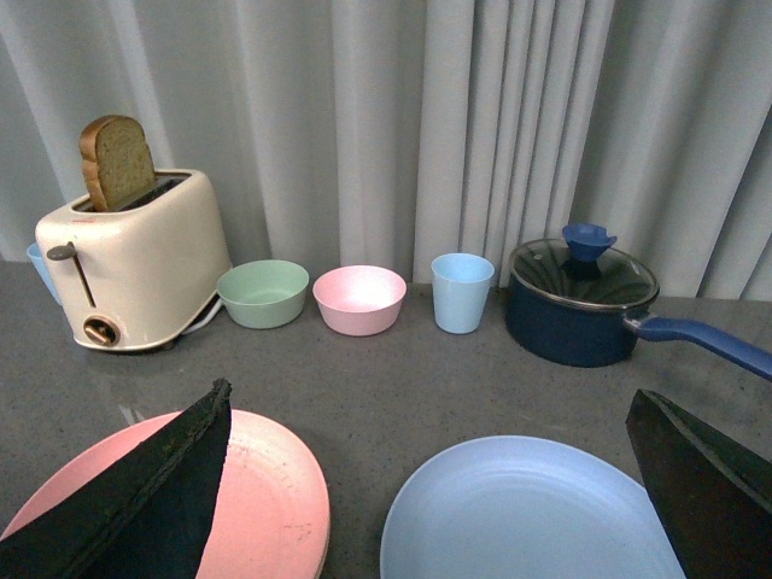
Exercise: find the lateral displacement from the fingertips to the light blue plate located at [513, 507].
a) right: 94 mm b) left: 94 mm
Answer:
a) right: 94 mm
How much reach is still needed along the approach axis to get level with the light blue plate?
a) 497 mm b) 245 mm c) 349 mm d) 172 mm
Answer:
d) 172 mm
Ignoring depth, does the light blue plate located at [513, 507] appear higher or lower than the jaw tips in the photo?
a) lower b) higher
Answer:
a) lower
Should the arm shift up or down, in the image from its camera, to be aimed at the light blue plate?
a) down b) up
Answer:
a) down
